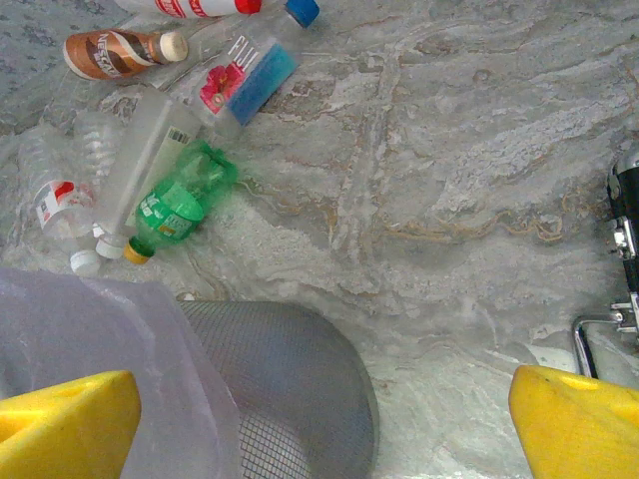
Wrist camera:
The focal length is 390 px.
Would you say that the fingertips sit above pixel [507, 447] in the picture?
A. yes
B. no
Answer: A
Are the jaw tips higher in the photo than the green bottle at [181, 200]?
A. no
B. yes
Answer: A
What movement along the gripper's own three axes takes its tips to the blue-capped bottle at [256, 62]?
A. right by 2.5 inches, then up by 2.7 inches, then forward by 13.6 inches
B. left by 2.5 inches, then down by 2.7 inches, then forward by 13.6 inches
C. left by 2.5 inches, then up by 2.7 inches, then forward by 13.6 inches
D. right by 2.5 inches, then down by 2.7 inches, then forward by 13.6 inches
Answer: C
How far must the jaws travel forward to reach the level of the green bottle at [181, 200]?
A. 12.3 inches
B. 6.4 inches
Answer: A
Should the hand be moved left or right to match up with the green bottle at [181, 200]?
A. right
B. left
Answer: B
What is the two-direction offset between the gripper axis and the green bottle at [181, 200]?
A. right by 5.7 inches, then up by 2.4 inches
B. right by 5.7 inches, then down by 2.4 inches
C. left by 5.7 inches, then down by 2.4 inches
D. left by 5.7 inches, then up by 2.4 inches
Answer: C
